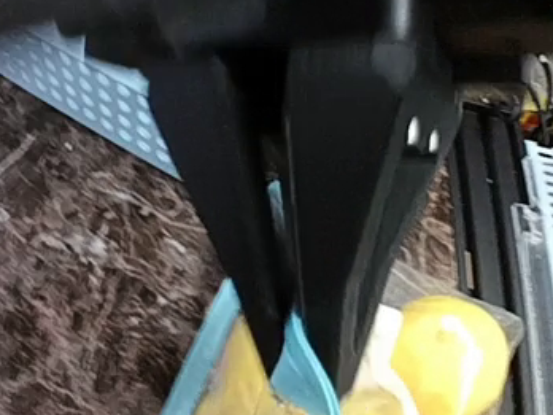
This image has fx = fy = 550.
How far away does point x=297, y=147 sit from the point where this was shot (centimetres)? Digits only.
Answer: 9.1
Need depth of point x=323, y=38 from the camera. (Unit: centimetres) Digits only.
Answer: 8.3
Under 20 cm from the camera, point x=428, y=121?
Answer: Yes.
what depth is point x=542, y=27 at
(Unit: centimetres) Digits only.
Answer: 9.2
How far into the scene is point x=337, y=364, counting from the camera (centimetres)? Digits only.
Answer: 10.6
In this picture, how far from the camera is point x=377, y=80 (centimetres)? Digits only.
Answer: 8.1
